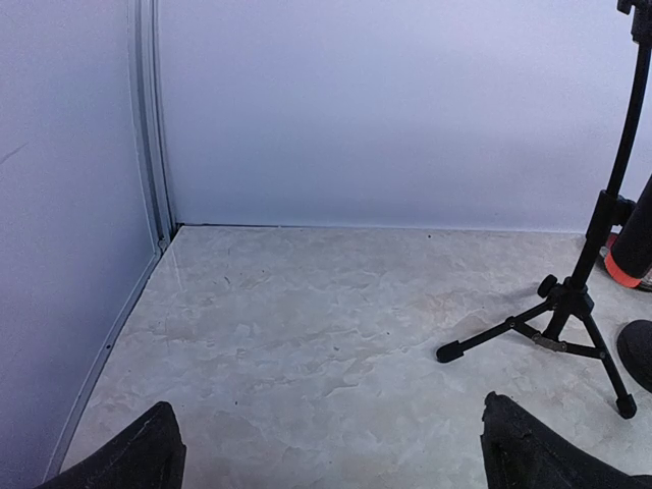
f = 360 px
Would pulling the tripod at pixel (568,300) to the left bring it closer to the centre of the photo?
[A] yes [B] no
A
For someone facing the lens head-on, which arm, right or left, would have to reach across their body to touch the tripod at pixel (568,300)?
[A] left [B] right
B
